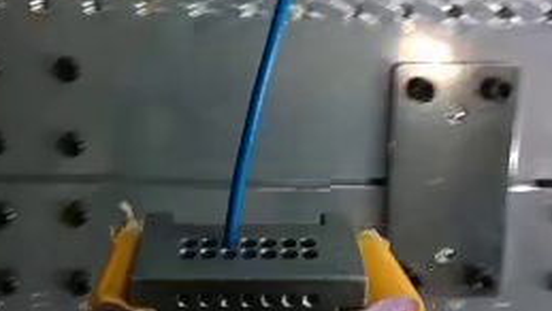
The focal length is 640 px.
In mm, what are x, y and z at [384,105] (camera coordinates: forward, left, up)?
(263, -44, 20)

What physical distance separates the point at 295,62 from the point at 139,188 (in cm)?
8.2

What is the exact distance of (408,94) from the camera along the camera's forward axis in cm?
25.9

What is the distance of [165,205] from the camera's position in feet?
0.867

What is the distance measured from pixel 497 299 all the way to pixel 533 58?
104 mm

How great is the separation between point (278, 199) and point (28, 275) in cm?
11.0

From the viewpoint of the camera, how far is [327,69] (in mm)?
258

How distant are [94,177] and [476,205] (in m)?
0.158

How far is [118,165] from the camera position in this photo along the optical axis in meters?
0.258

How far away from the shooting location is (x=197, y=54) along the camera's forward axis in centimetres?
25.2

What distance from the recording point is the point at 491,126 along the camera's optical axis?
264 mm

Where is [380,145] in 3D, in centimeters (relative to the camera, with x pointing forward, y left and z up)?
(26.7, -4.3, 0.4)

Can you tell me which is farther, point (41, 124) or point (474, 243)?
point (474, 243)

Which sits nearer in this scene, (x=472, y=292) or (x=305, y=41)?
(x=305, y=41)

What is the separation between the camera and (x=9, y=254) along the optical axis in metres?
0.263

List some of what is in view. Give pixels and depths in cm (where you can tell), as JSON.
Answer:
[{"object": "black connector", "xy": [250, 269]}, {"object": "blue cable", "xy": [263, 79]}, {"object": "flat metal plate", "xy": [450, 173], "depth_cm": 26.7}]

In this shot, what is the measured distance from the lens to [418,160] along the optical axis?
265 millimetres
